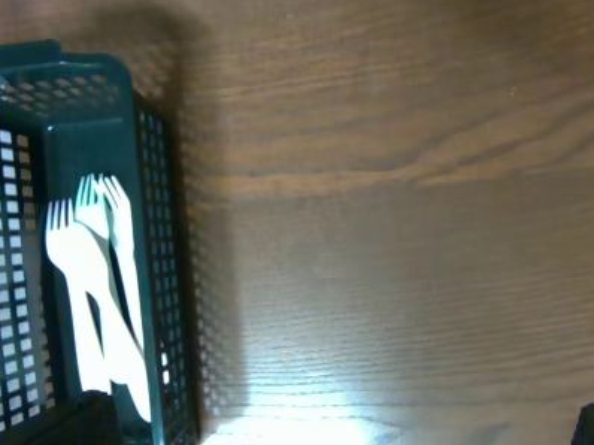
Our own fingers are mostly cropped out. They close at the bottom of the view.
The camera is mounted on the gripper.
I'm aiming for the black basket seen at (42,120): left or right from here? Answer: left
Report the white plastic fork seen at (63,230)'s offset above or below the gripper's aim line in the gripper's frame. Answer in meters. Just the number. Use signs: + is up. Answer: -0.058
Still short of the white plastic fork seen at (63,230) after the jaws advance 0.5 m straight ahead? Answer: No
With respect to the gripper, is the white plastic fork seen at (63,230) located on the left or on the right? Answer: left
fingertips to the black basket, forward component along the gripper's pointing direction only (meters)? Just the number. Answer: 0.290
